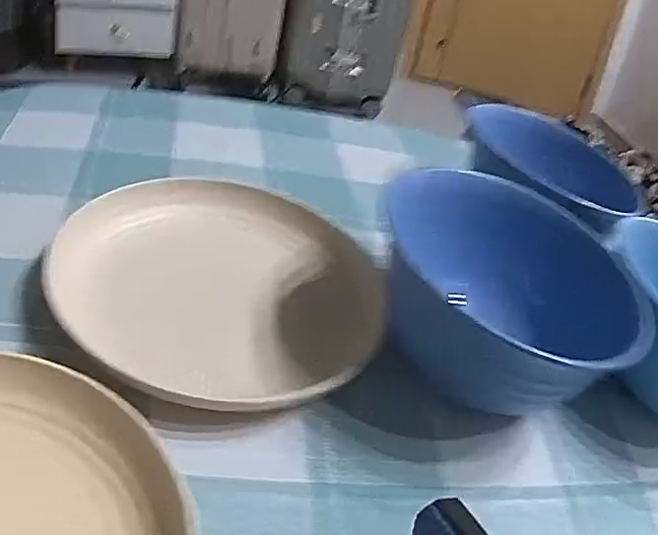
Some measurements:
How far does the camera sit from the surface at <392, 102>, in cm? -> It's 204 cm away.
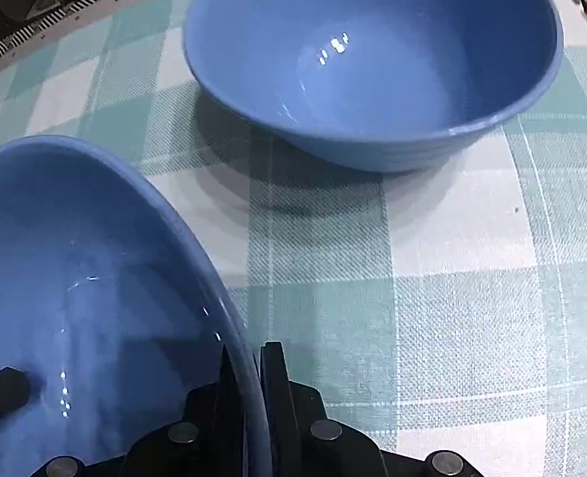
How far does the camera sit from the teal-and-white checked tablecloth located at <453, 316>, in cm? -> It's 17 cm away.
